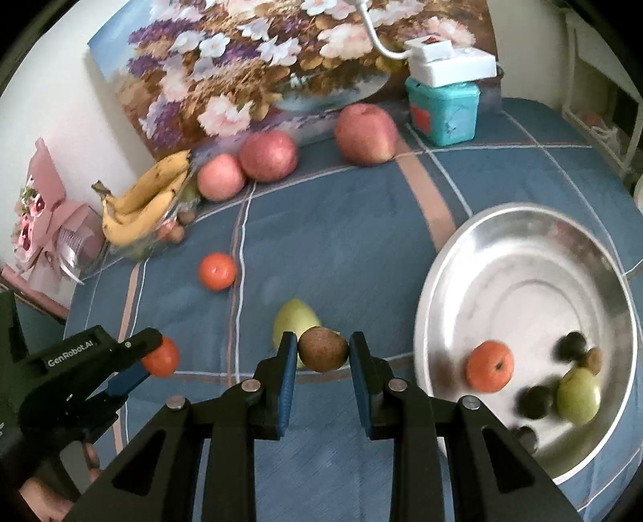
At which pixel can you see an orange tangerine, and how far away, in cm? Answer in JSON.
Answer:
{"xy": [489, 366], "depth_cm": 12.1}

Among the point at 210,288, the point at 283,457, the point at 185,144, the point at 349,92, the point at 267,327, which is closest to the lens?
the point at 283,457

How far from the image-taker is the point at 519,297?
0.15 metres

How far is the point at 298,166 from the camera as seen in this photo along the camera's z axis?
0.30m

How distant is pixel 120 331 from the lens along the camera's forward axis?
0.27 metres

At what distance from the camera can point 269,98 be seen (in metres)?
0.27

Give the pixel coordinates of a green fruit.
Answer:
(578, 396)

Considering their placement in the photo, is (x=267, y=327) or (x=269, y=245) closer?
(x=267, y=327)

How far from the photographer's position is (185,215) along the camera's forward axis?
301 mm

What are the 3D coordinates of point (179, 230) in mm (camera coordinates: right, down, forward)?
(-195, -62, 297)

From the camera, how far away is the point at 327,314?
199 mm

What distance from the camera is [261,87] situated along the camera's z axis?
0.25 m

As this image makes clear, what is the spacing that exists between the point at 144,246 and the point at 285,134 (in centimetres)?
25.9

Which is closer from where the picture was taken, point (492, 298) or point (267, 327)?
point (492, 298)

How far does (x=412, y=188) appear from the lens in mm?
226

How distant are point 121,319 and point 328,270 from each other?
332 millimetres

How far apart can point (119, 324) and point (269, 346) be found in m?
0.28

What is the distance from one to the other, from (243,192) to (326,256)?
0.17 metres

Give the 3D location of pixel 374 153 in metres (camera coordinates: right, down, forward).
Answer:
(0.059, -0.133, 0.241)
